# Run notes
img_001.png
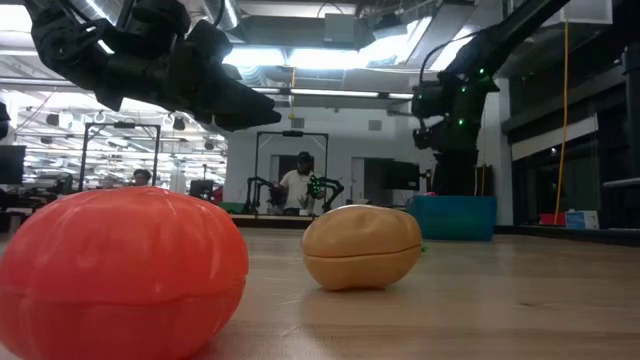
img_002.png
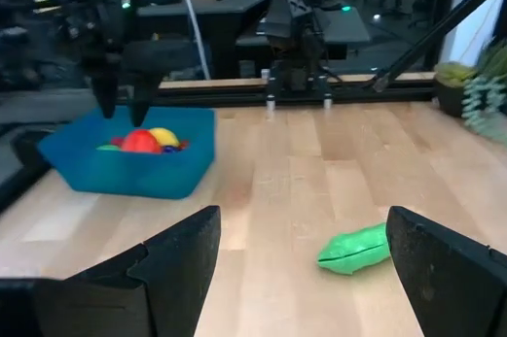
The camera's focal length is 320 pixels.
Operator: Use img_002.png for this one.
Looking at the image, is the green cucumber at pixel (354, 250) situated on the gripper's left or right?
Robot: right
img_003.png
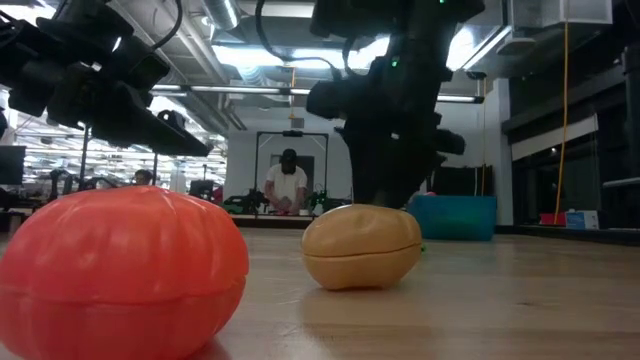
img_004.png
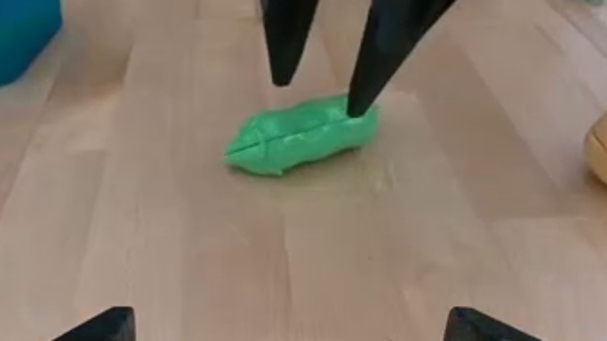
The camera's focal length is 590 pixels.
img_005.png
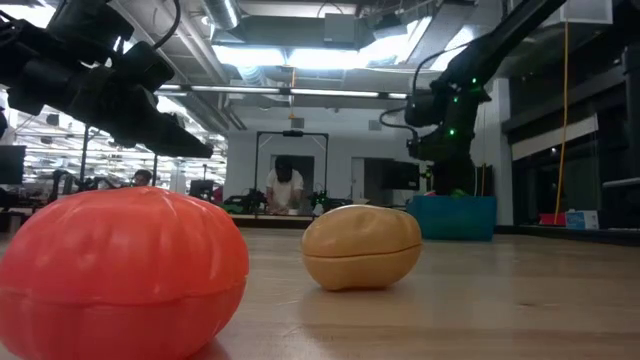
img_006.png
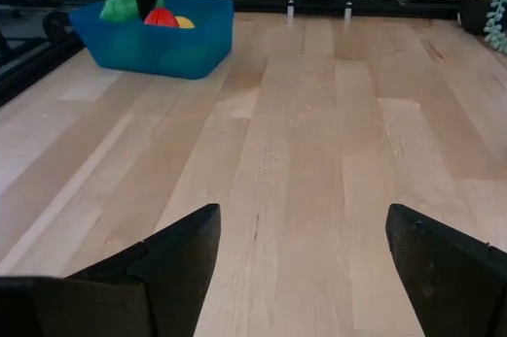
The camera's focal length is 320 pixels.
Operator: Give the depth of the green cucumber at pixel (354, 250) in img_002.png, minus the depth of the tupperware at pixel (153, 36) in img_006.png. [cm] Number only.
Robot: -10.4
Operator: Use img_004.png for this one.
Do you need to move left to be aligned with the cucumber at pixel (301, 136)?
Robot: No
